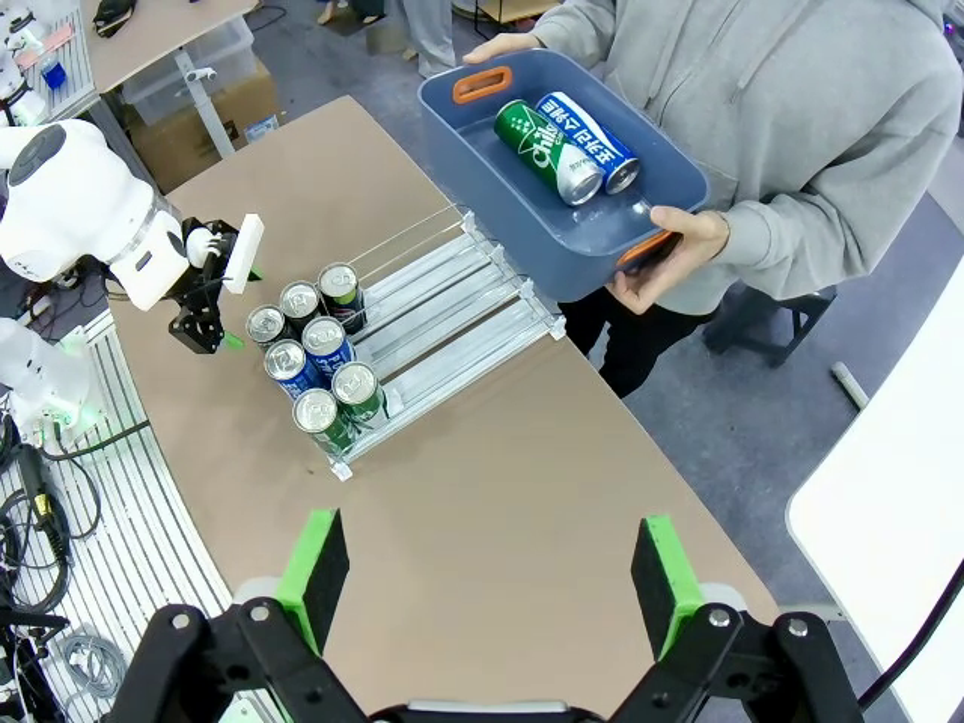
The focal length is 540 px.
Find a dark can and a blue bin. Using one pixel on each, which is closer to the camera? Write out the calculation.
Dark can: pixel (342, 297), depth ~ 66.8 cm
Blue bin: pixel (567, 247), depth ~ 47.4 cm
Comparison: 47.4 < 66.8
Closer: blue bin
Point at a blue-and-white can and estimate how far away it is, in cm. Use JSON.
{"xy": [621, 166], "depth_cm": 55.1}
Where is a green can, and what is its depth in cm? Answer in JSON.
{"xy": [527, 131], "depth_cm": 56.9}
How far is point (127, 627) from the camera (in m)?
0.725
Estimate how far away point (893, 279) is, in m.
1.921
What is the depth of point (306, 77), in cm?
218.9
